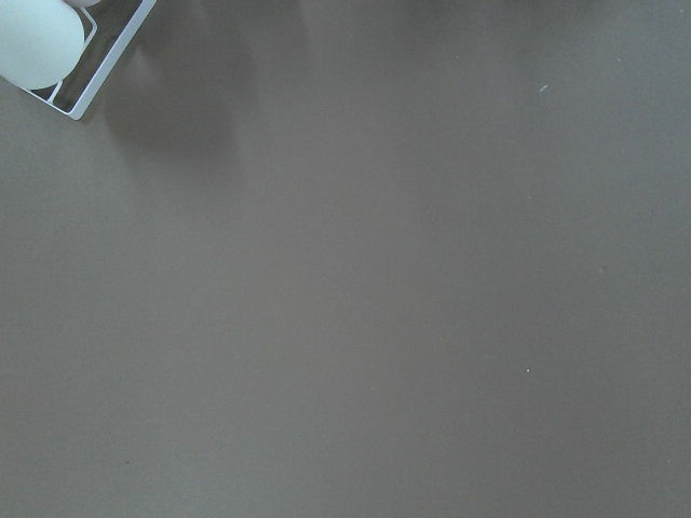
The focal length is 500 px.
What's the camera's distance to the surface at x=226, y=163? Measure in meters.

0.454 m

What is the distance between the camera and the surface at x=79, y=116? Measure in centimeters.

46.3 cm

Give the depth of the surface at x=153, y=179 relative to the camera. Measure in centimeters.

45.6 cm

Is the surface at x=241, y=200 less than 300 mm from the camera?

no

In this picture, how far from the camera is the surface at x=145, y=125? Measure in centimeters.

46.1 cm

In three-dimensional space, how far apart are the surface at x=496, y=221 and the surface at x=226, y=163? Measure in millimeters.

246 mm

